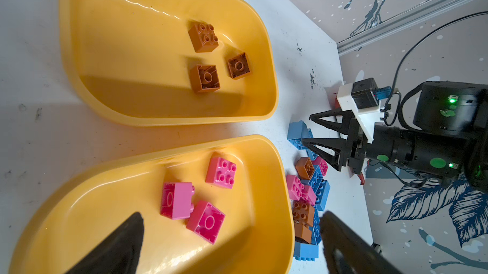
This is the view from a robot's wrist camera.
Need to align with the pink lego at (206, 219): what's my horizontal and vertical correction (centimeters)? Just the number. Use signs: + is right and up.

[-2.8, -10.0]

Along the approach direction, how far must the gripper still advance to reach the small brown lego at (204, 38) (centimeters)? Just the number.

20.9

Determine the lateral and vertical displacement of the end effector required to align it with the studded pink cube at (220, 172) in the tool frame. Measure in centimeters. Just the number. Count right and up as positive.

[-1.3, -7.6]

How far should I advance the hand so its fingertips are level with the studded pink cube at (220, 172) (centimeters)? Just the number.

11.4

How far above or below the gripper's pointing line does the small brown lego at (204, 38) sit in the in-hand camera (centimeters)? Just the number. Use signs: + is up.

6.5

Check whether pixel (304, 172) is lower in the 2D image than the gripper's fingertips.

no

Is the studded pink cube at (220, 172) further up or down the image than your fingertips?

up

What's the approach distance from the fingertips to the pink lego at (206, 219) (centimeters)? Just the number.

7.1

